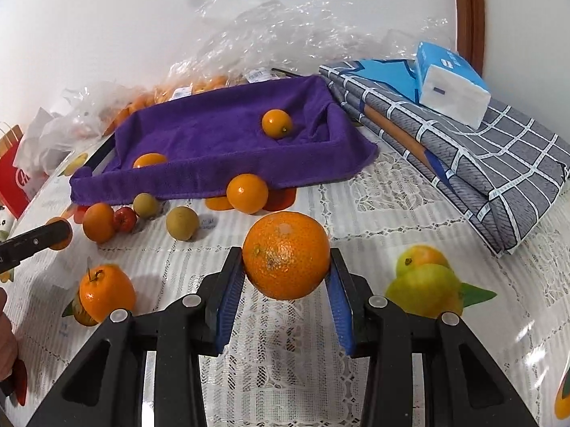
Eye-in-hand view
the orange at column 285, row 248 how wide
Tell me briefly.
Around 3.8 centimeters across.
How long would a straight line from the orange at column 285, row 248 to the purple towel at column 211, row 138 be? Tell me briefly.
Roughly 24.3 centimeters.
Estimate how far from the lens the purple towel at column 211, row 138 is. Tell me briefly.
It's about 30.3 centimeters away.
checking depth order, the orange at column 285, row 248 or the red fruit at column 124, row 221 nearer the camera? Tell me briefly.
I'd say the orange.
